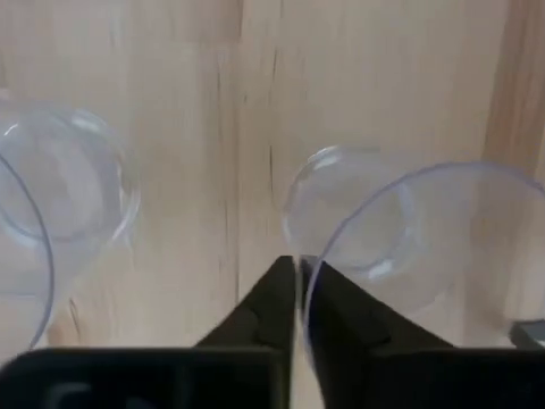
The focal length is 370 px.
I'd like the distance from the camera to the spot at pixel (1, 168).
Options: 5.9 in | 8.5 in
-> 5.9 in
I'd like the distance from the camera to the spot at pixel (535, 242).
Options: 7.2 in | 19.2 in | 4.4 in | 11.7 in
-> 7.2 in
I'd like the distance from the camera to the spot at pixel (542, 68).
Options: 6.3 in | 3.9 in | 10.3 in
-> 6.3 in
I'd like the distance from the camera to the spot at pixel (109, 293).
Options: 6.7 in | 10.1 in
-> 6.7 in
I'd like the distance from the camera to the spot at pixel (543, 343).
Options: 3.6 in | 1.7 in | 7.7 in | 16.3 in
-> 7.7 in
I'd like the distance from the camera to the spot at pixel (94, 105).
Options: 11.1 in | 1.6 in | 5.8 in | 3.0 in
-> 5.8 in
